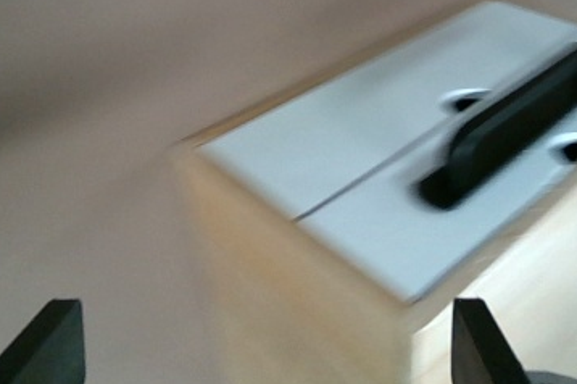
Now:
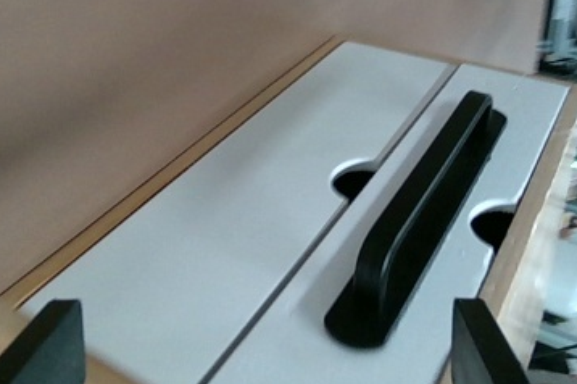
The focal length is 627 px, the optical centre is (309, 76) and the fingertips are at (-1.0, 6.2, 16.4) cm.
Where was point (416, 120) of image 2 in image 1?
[530, 63]
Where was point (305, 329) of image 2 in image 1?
[395, 191]
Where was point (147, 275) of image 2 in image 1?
[289, 141]
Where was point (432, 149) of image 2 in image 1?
[528, 79]
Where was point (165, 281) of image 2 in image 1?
[301, 146]
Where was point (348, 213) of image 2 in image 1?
[448, 123]
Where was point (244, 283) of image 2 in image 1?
[358, 156]
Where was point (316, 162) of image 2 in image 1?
[438, 86]
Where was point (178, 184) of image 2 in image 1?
[325, 86]
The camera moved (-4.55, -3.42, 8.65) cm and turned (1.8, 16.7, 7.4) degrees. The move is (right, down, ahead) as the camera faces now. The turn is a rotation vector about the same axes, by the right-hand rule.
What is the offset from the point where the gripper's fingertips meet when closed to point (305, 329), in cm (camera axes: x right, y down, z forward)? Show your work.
Match in image 1: (395, 191)
Lens distortion: small
Corrected for the turn = (395, 191) rotated by (-1.8, -16.7, -7.4) degrees = (227, 211)
Shift in y = 211 - 329 = -118 px
Pixels from centre = 211 - 76 = 135 px
Depth = (focal length * move down - pixels from centre * move ahead) / shift = (627 * (-3.42) - 135 * 8.65) / (-118) = (-2144.34 - 1167.75) / (-118) = -3312.09 / (-118) = 28.1 cm
Right of the camera = (x - centre x) * depth / focal length = (305 - 309) * 28.1 / 627 = -0.2 cm
Down from the camera = (y - centre y) * depth / focal length = (329 - 76) * 28.1 / 627 = 11.3 cm
From the fingertips = (right, down, depth) - fingertips = (-0.2, 11.3, 28.1) - (-1.0, 6.2, 16.4) = (0.8, 5.1, 11.7) cm
Between the fingers? no
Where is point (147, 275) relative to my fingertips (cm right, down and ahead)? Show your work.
Match in image 1: (289, 141)
Lens distortion: small
Corrected for the turn = (289, 141) rotated by (-1.8, -16.7, -7.4) degrees = (110, 179)
Shift in y = 179 - 275 = -96 px
Pixels from centre = 179 - 76 = 103 px
Depth = (focal length * move down - pixels from centre * move ahead) / shift = (627 * (-3.42) - 103 * 8.65) / (-96) = (-2144.34 - 890.95) / (-96) = -3035.29 / (-96) = 31.6 cm
Right of the camera = (x - centre x) * depth / focal length = (147 - 309) * 31.6 / 627 = -8.2 cm
Down from the camera = (y - centre y) * depth / focal length = (275 - 76) * 31.6 / 627 = 10.0 cm
From the fingertips = (right, down, depth) - fingertips = (-8.2, 10.0, 31.6) - (-1.0, 6.2, 16.4) = (-7.2, 3.8, 15.2) cm
Between the fingers? no
